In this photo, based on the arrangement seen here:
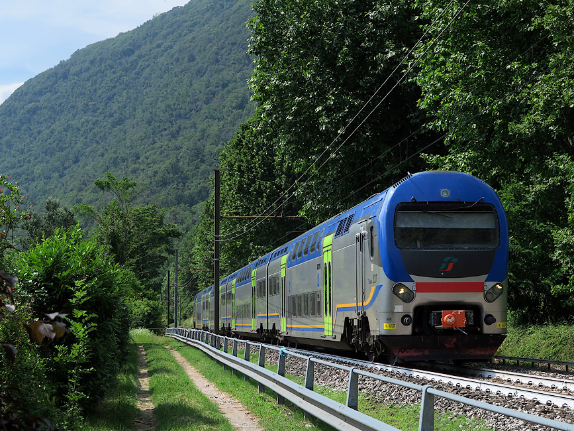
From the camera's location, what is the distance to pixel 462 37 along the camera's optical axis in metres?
23.1

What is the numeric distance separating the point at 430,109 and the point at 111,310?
16660mm

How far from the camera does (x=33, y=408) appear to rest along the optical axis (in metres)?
6.67

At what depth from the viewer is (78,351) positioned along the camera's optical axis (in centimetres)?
944

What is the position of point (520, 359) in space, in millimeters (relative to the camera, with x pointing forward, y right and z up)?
(15744, 5471, -3366)

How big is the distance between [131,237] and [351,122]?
51.4 meters

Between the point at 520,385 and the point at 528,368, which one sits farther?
the point at 528,368

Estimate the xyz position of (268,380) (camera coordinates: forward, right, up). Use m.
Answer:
(12.48, -0.34, -3.02)

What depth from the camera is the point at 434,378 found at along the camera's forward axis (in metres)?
11.5

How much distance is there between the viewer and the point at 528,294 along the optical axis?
2284 cm

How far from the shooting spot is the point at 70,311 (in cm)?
1022

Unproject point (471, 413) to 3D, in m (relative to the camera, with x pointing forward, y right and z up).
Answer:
(5.42, 1.48, -1.59)

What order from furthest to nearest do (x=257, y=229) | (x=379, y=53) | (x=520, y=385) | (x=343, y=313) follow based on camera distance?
1. (x=257, y=229)
2. (x=379, y=53)
3. (x=343, y=313)
4. (x=520, y=385)

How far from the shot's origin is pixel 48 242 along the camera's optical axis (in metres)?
10.4

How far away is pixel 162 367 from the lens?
2411cm

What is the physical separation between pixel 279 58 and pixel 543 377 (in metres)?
21.3

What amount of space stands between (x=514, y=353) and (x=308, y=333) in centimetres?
631

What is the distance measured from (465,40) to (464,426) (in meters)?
19.6

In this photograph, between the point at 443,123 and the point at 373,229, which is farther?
the point at 443,123

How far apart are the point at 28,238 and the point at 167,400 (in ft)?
13.8

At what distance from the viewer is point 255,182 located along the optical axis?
171 ft

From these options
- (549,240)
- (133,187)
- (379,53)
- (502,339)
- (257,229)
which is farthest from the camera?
(133,187)
